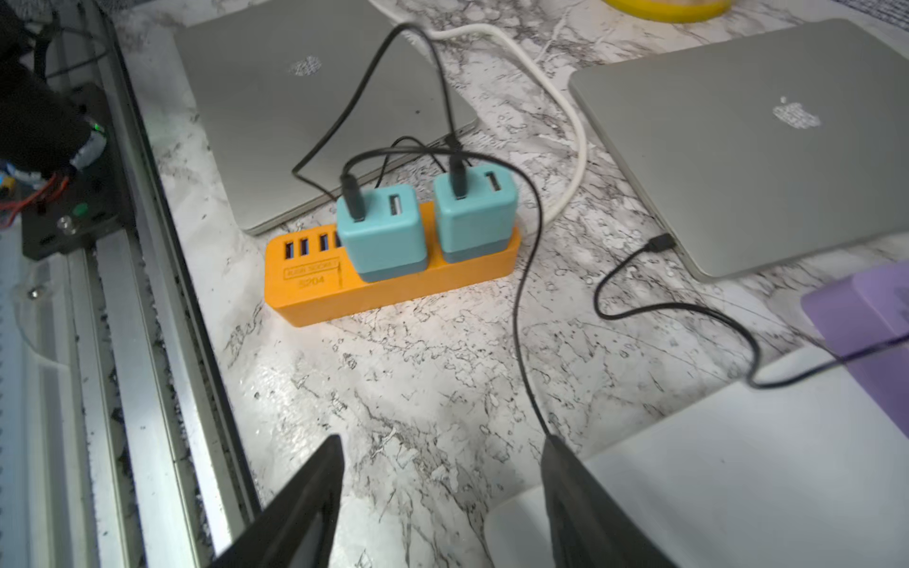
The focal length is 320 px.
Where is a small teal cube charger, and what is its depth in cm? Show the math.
Pixel: (383, 241)
Opposite edges: (371, 190), (391, 278)
Size in the image = sqrt((391 - 371)^2 + (278 - 190)^2) = 90 px
Physical size: about 4.8 cm
Distance from the camera = focal length * physical size / size in the image = 320 * 4.8 / 90 = 17.1 cm
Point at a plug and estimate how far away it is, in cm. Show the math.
Pixel: (475, 219)
Opposite edges: (466, 168), (487, 253)
Size in the image = sqrt((487 - 466)^2 + (253 - 168)^2) = 88 px
Physical size: about 4.7 cm
Distance from the camera = focal length * physical size / size in the image = 320 * 4.7 / 88 = 17.1 cm
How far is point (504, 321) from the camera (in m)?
0.212
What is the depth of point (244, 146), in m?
0.279
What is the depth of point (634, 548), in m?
0.061
